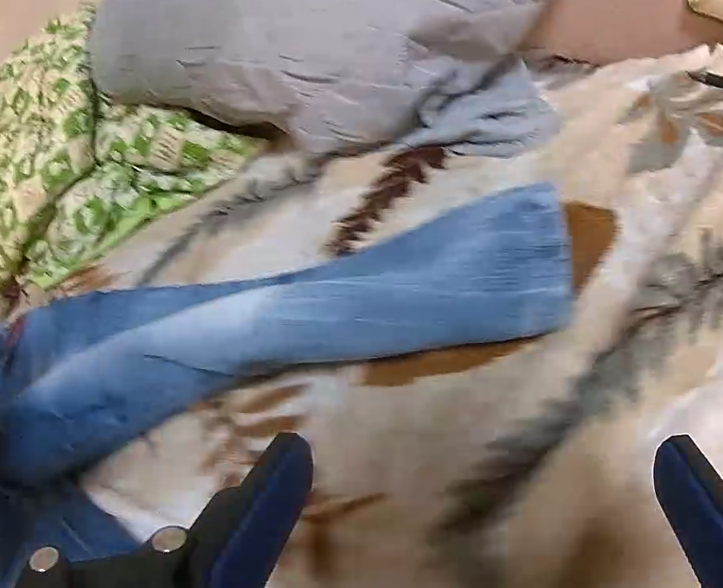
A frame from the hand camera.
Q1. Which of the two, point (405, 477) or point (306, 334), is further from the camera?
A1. Of point (405, 477) and point (306, 334), the one farther from the camera is point (306, 334).

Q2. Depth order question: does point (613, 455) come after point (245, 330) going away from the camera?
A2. Nope

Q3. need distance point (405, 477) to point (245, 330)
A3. As the crow flies, point (405, 477) to point (245, 330) is 11.0 centimetres.

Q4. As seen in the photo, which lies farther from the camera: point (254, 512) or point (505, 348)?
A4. Of the pair point (254, 512) and point (505, 348), the one farther out is point (505, 348).

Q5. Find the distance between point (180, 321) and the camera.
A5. From the look of it, point (180, 321) is 26.7 centimetres from the camera.

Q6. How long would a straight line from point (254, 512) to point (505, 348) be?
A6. The distance separating point (254, 512) and point (505, 348) is roughly 17.4 centimetres.

